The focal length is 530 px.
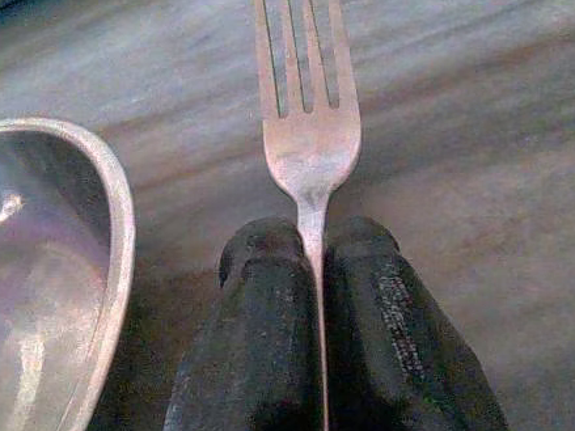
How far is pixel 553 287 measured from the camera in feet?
0.30

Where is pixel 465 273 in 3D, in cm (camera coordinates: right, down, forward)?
(3.2, 1.0, 9.7)

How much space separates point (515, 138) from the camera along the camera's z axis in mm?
117

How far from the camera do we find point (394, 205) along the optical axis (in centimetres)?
11.4

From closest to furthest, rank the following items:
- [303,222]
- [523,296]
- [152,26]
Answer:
[523,296]
[303,222]
[152,26]

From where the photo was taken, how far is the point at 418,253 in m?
0.10

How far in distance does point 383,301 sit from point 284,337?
17mm

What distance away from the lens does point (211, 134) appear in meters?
0.15

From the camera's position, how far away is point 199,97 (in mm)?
172

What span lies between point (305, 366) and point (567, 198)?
0.225ft

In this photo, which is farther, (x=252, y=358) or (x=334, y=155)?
(x=334, y=155)

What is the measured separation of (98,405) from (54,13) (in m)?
0.26

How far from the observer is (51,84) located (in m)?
0.23

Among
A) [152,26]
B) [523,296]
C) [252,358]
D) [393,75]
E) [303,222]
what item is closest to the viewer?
[252,358]

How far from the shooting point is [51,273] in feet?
0.47

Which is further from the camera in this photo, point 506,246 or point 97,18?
point 97,18

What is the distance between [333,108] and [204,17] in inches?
4.02

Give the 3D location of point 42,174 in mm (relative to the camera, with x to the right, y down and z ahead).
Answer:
(-67, -11, 143)

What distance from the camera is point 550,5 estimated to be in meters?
0.14

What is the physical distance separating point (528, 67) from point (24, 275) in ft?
0.47

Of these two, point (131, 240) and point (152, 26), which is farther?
point (152, 26)

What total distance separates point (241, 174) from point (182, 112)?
0.05m

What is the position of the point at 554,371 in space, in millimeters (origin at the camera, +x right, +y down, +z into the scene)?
(40, 24, 81)
